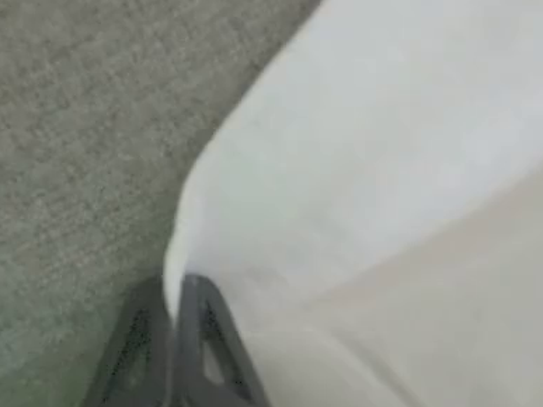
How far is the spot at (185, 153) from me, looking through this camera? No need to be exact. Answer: The camera is 4 inches from the spot at (185, 153).
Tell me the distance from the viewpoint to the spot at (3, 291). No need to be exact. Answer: Depth: 3 inches.
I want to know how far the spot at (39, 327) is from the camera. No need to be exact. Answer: Somewhere near 3 inches.
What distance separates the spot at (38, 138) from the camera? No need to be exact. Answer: 3 inches, roughly.
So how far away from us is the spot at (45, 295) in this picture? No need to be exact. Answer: About 3 inches.
